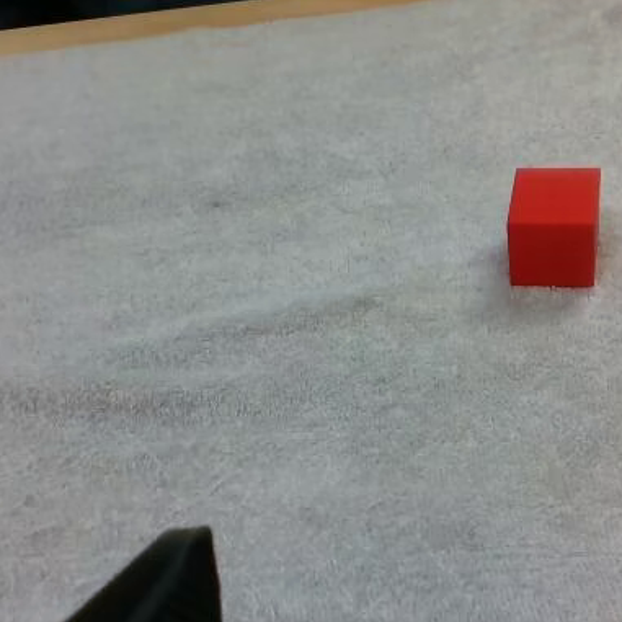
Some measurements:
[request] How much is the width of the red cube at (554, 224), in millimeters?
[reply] 39 millimeters
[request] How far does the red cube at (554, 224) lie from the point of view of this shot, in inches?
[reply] 17.0 inches
